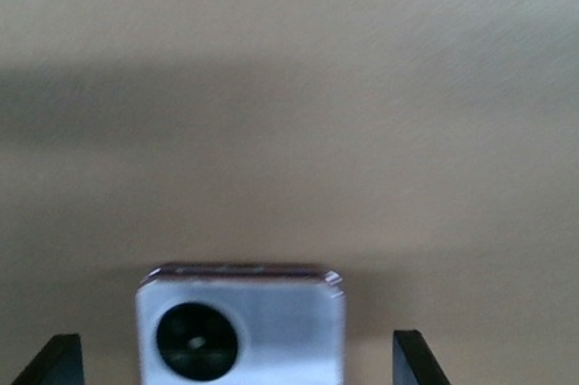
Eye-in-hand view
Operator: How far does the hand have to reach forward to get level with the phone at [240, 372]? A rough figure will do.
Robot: Depth-wise, along the approach, the phone at [240, 372] lies in front of the fingers by 25 mm.
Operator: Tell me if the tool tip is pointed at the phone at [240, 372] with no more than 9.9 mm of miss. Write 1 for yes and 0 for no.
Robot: 0
